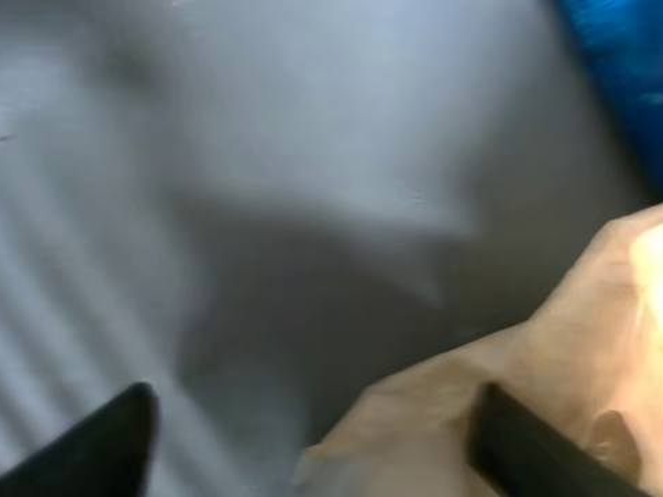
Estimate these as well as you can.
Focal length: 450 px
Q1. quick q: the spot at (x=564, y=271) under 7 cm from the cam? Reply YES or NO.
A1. NO

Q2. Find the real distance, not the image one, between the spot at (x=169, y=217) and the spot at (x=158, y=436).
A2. 5.5 cm

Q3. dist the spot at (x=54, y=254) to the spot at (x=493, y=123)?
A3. 10.9 cm

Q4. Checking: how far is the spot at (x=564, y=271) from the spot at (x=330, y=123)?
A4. 6.6 cm

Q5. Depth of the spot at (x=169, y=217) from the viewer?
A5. 10.4 cm

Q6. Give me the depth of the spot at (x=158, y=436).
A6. 11.0 cm

